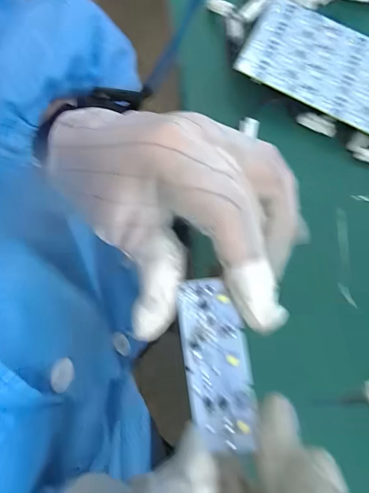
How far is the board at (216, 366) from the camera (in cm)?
14.2
